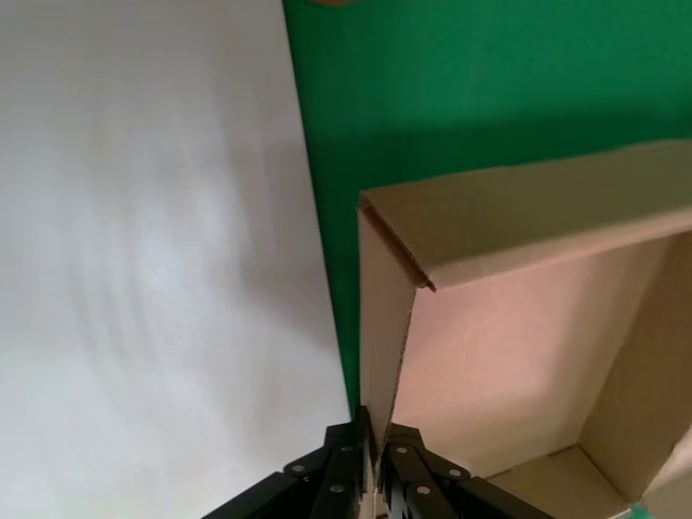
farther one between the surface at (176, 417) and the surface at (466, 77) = the surface at (176, 417)
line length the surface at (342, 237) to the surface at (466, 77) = 0.090 metres
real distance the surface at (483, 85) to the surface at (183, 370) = 0.194 metres
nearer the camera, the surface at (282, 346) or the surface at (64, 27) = the surface at (64, 27)
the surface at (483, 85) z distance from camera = 0.188 metres
